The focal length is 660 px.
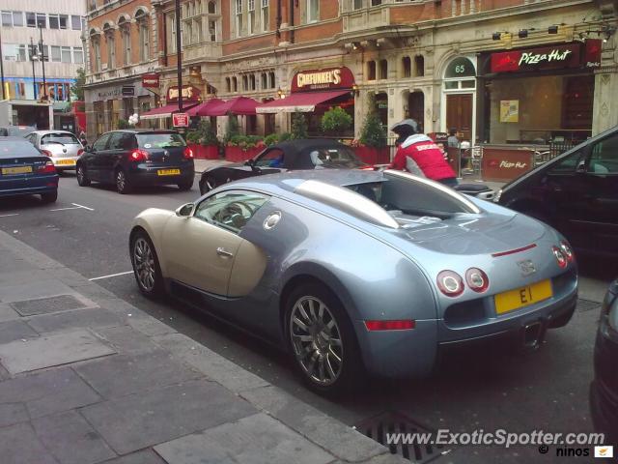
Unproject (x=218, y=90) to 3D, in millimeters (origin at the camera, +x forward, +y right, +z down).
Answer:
(35281, -4829, -7566)

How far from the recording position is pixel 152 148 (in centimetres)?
1634

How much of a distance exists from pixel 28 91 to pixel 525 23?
67.5m

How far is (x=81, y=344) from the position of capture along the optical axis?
4824 mm

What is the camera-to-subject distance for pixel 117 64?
48.3 metres

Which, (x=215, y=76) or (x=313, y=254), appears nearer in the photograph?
(x=313, y=254)

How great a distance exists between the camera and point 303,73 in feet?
94.5

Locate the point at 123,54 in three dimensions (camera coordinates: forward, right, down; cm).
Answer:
(4700, -1324, -1263)

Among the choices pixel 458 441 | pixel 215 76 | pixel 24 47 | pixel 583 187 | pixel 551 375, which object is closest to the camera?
pixel 458 441

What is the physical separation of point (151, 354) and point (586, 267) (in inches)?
205

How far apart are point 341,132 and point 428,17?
6146 mm

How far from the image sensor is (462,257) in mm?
3877

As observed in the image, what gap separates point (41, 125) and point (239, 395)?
45.0m

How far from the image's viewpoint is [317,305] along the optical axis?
13.4 ft

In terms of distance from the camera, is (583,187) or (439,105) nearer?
(583,187)

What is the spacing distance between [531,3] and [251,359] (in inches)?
688

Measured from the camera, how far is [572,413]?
385 cm

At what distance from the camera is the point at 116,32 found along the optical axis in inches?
1876

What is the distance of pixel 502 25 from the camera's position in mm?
20078

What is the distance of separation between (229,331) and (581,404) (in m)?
2.84

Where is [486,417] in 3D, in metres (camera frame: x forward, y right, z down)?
(3.83, 1.03, 1.07)

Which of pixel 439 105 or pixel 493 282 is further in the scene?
pixel 439 105

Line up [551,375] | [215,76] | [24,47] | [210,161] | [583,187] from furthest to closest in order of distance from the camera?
[24,47]
[215,76]
[210,161]
[583,187]
[551,375]
